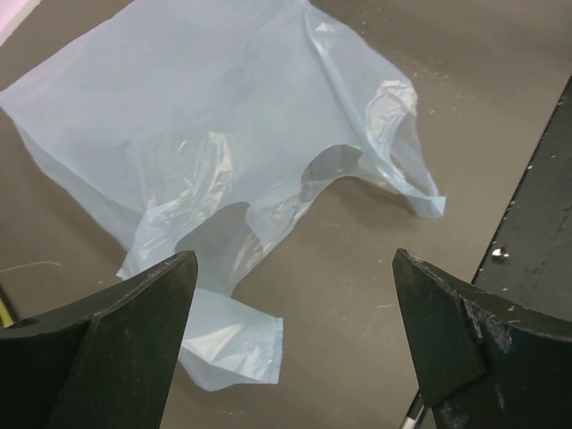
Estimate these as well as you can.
1. How far into the scene is the spot at pixel 434,85, counting from the camera?
In camera coordinates, the spot at pixel 434,85 has a depth of 46.0 centimetres.
2. Distance from camera: which is greater, the spot at pixel 550,23 or the spot at pixel 365,409?
Depth comparison of the spot at pixel 550,23 and the spot at pixel 365,409: the farther is the spot at pixel 550,23.
3. Of the spot at pixel 366,15 and the spot at pixel 410,211, which is a longer way from the camera?
As for the spot at pixel 366,15 and the spot at pixel 410,211, the farther away is the spot at pixel 366,15.
4. Depth reading at the spot at pixel 522,184?
The estimated depth of the spot at pixel 522,184 from the camera is 42.4 centimetres.
5. is the spot at pixel 95,270 closer than 70 centimetres to the camera
True or false?
True.
